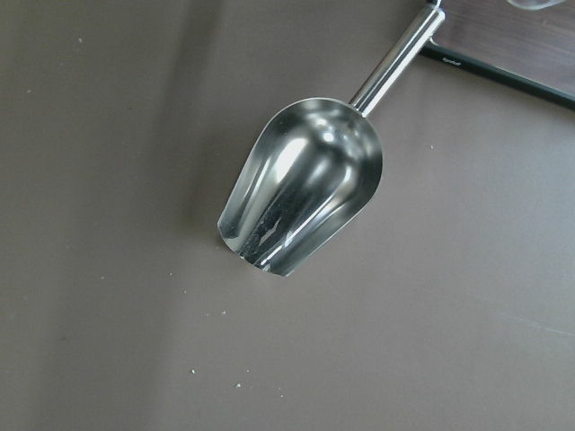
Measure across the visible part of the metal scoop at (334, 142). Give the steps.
True span ≈ 20.9 cm
Opposite edges: (235, 252), (418, 51)
Span in pixels = sqrt((418 - 235)^2 + (252 - 51)^2) = 272 px
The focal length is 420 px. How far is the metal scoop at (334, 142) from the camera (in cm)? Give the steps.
Distance from the camera = focal length * true span / span in pixels = 420 * 20.9 / 272 = 32.3 cm
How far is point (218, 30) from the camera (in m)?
0.340
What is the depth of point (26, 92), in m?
0.326
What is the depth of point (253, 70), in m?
0.344
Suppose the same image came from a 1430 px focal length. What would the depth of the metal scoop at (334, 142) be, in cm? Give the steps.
Distance from the camera = focal length * true span / span in pixels = 1430 * 20.9 / 272 = 109.9 cm
